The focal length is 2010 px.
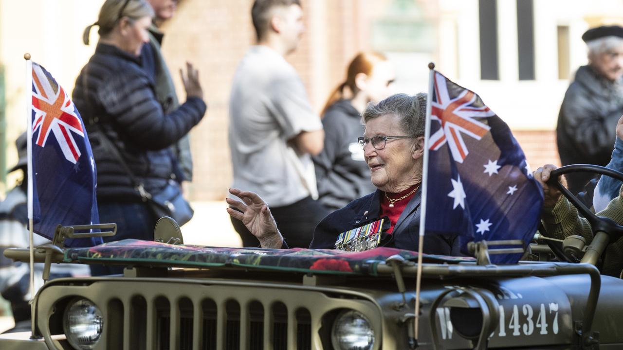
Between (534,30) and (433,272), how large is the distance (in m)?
21.4

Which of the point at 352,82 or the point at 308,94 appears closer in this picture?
the point at 352,82

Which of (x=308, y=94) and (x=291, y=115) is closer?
(x=291, y=115)

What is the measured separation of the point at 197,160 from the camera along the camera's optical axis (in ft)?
86.6

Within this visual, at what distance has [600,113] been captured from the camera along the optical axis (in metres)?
18.4

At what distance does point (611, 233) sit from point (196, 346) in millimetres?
2086

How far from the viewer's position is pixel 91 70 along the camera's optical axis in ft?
48.6

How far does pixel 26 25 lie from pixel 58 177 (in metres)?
15.5

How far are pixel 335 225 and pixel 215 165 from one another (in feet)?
56.8

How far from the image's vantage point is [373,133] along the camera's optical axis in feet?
29.3

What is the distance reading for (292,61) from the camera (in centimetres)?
2541

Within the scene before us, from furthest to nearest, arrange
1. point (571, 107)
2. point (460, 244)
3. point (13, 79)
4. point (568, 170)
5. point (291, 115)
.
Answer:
point (13, 79)
point (571, 107)
point (291, 115)
point (568, 170)
point (460, 244)

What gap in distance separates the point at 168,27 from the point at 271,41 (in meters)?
10.5

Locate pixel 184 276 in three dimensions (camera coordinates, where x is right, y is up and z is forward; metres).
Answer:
(-0.46, -0.37, 7.27)

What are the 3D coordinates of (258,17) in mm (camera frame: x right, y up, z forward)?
(-423, 1265, 16094)

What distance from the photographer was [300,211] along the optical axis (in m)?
15.5

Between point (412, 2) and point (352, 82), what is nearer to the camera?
point (352, 82)

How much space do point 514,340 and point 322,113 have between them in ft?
40.6

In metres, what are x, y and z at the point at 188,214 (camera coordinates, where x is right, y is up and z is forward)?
(-0.96, -0.31, 15.69)

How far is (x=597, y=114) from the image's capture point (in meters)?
18.4

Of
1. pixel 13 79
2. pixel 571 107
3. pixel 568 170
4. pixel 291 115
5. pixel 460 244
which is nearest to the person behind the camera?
pixel 460 244

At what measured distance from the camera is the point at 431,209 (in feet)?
20.9

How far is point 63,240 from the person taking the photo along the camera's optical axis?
7.83 metres
